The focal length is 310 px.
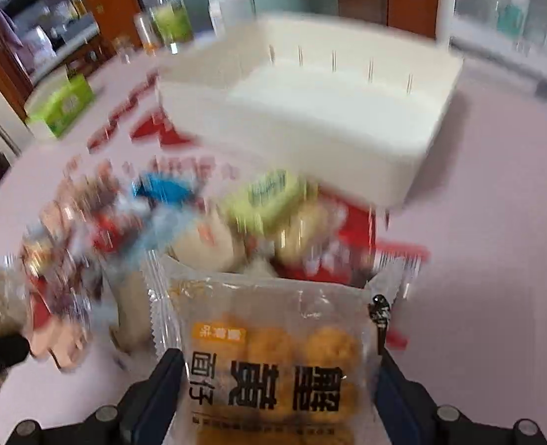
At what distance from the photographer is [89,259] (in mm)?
252

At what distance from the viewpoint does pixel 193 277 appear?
0.419 feet

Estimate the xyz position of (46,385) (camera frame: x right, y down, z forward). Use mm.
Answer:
(-238, 155, 213)

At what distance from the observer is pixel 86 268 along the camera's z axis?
0.788 ft

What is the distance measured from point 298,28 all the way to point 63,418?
578 millimetres

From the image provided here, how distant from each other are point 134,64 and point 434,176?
689 millimetres

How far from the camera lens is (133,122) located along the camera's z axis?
434mm

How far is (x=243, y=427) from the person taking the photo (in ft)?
0.280

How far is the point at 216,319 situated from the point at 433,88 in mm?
405

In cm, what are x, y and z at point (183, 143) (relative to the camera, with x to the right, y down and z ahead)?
(-11.5, -10.5, 37.3)

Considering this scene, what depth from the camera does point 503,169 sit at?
0.289m

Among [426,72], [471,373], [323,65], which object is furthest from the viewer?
[323,65]

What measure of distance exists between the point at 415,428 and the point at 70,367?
0.301 m

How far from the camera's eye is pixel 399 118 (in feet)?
1.146

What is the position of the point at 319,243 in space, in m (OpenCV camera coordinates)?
(0.038, 0.017, 0.247)

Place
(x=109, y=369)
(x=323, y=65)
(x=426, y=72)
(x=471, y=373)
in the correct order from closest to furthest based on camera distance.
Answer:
(x=471, y=373)
(x=109, y=369)
(x=426, y=72)
(x=323, y=65)

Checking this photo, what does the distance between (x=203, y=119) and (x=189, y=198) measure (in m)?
0.089

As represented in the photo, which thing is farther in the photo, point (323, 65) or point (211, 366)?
point (323, 65)

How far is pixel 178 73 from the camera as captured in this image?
34.9 centimetres

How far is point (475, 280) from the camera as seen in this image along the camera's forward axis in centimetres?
22.1

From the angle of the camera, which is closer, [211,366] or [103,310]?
[211,366]

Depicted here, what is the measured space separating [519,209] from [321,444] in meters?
0.324

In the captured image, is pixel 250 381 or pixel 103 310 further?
pixel 103 310
